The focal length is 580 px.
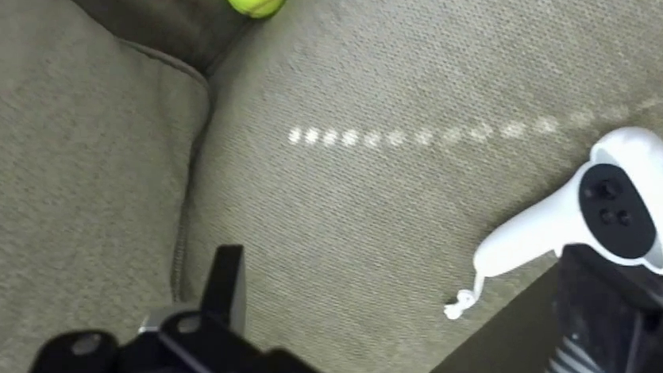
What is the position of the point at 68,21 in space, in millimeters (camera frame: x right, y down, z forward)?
(-204, -128, 439)

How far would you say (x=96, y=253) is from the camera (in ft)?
1.23

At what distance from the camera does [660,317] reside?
0.419ft

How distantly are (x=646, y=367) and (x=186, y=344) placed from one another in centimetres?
7.9

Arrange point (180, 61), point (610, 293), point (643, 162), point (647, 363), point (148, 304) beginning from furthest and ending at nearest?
point (180, 61)
point (148, 304)
point (643, 162)
point (610, 293)
point (647, 363)

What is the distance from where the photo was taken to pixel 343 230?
418mm

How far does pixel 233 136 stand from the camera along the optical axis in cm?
45.9

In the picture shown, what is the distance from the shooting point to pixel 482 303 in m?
0.46

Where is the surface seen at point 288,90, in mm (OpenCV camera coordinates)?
(-33, -74, 444)

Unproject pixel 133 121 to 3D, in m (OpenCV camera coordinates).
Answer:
(-0.150, -0.049, 0.434)

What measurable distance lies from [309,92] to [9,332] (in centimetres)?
25.2

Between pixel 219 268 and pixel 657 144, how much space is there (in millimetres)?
330

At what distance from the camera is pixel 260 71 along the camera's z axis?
0.48 meters

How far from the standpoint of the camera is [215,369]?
98mm

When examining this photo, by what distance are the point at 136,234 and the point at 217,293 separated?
29.8cm

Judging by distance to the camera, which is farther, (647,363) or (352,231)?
(352,231)

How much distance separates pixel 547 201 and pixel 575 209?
0.067ft

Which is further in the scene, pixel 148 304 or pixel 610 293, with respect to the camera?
pixel 148 304

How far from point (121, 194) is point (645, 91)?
0.35m

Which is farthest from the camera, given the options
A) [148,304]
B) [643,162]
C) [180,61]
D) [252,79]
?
[180,61]

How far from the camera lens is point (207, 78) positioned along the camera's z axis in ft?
1.98

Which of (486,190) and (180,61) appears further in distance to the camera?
(180,61)

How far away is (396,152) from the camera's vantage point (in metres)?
0.40
